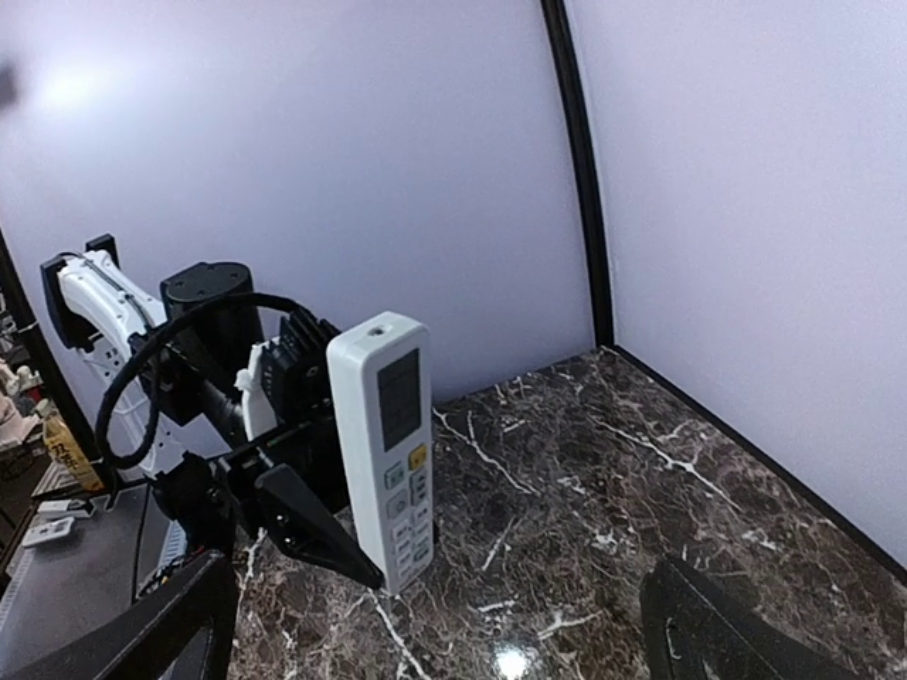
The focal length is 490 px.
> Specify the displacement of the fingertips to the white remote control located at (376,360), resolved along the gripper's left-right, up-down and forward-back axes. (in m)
left 0.022 / up 0.011 / forward 0.082
